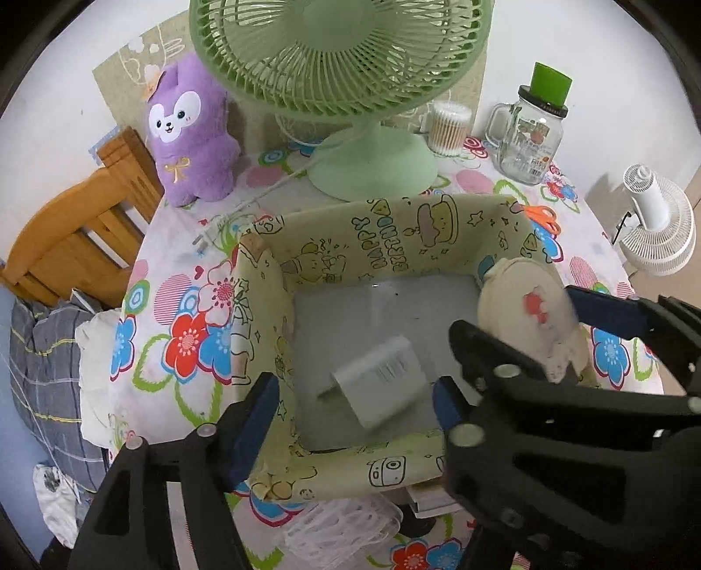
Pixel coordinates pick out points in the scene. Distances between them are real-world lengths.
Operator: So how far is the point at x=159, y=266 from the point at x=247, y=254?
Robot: 22.8 cm
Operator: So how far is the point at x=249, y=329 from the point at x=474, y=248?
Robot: 18.1 cm
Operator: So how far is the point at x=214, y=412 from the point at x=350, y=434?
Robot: 12.3 cm
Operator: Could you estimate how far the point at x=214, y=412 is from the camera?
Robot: 20.3 cm
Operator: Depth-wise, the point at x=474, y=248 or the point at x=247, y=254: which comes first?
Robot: The point at x=247, y=254
